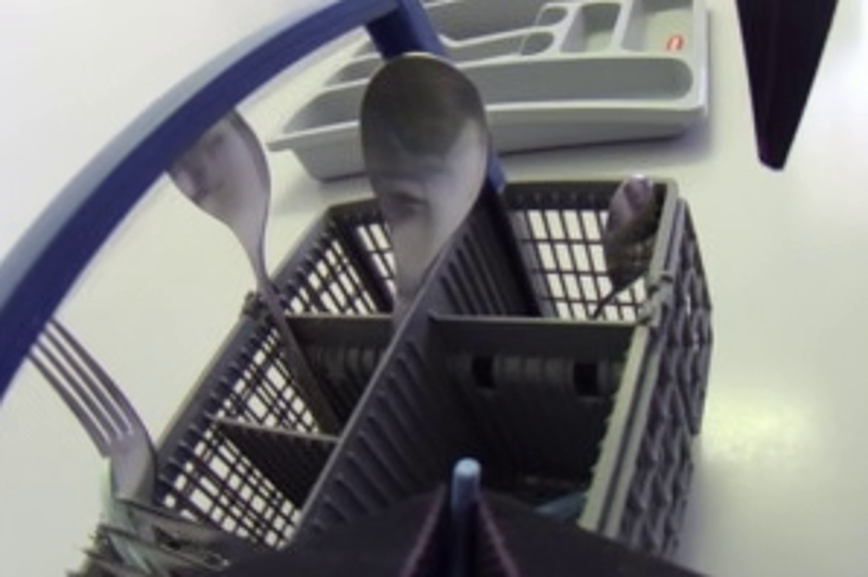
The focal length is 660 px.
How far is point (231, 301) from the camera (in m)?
0.485
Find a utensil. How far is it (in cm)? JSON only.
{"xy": [420, 103], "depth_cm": 18.0}
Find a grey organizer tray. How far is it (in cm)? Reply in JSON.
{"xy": [584, 56], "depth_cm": 47.6}
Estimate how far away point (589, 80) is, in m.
0.487
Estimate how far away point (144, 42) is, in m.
0.706
